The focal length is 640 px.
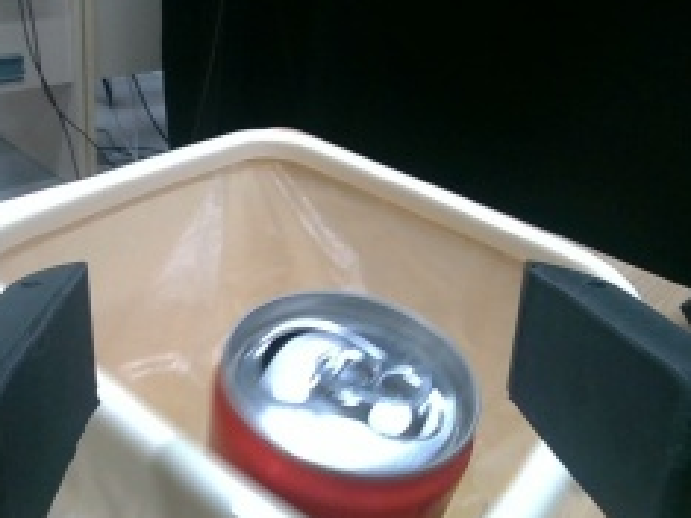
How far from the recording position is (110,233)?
20.4 cm

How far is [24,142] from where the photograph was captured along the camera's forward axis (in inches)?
72.13

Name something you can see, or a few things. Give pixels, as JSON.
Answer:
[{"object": "can", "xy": [342, 425]}]

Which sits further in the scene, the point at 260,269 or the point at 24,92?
the point at 24,92

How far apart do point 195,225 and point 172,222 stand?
0.52 inches

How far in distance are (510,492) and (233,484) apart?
0.173 ft

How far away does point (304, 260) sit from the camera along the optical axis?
27.4cm

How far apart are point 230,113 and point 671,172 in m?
0.894

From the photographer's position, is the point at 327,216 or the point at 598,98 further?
the point at 598,98

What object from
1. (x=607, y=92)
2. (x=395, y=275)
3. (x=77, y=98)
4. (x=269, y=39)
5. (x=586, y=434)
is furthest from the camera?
(x=77, y=98)

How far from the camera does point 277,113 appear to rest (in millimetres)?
1333

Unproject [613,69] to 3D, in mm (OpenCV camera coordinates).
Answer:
(306, -222, 808)

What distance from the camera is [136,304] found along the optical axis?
0.741 feet

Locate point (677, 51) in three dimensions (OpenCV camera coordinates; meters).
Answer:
(0.348, -0.222, 0.749)

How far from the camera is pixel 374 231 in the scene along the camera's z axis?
0.847 ft

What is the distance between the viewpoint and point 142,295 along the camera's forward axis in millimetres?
226

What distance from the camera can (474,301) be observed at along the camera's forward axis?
24.6 centimetres

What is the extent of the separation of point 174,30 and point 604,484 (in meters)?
1.508
